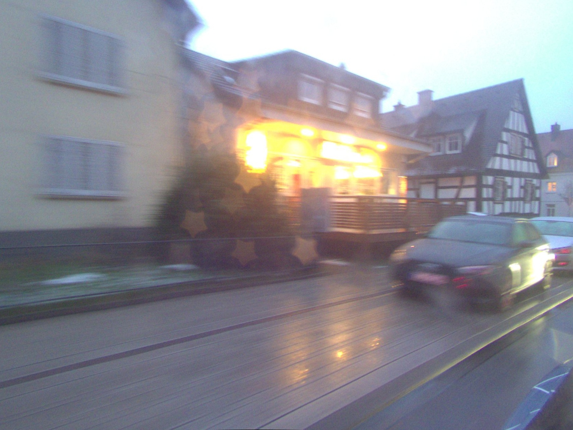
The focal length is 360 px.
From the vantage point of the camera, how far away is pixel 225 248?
717 cm

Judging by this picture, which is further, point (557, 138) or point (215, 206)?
point (557, 138)

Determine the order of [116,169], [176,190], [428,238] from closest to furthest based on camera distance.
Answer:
1. [428,238]
2. [176,190]
3. [116,169]

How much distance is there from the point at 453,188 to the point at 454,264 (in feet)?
52.9

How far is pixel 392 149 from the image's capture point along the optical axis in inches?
608

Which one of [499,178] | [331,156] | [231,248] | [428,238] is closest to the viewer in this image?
[428,238]

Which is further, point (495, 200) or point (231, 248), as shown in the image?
point (495, 200)

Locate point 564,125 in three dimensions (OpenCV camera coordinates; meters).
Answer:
(35.00, -10.90, 47.74)

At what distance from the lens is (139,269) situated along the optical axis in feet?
21.2

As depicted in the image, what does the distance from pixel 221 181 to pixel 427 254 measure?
13.7ft

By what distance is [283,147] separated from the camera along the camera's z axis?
38.0ft

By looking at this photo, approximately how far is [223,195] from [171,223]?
123 centimetres

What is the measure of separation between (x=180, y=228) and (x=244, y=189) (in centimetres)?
154

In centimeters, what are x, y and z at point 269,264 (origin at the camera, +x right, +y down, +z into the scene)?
(-36, 103, 758)

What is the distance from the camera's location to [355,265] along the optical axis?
928 centimetres

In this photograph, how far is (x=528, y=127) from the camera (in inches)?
877

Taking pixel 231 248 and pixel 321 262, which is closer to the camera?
pixel 231 248

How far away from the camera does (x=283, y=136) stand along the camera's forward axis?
11.6 m

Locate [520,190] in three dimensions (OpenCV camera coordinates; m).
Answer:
(13.46, -1.36, 21.65)

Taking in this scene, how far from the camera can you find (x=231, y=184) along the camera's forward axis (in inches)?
299

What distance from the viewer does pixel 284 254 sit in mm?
7839

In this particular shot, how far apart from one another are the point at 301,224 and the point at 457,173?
47.7 feet

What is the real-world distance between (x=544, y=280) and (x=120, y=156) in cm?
948
